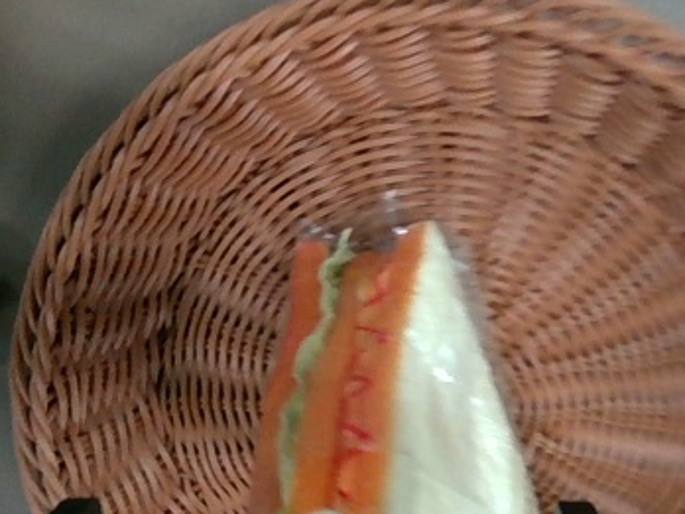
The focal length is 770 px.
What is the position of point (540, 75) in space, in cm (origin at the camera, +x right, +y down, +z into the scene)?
(6.5, -5.9, 24.6)

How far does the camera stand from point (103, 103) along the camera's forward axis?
0.298m

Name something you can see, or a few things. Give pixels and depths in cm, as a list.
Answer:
- sandwich (396, 406): 20.0 cm

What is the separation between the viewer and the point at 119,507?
29.1 cm

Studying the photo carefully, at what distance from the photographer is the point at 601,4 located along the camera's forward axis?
221mm

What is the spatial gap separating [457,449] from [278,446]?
0.050m

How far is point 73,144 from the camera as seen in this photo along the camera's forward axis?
0.303m

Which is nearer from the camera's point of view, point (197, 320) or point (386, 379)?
point (386, 379)

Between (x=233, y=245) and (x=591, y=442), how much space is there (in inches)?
6.18

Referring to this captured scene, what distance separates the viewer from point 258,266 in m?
0.291

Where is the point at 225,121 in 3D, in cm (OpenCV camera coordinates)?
(-3.9, -4.5, 25.8)

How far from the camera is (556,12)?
0.732 ft

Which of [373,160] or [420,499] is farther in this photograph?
[373,160]

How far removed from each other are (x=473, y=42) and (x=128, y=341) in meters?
0.165

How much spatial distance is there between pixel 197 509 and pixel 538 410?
14.3 centimetres

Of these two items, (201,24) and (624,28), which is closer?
(624,28)

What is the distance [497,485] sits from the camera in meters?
0.220

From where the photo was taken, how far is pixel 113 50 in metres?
0.294
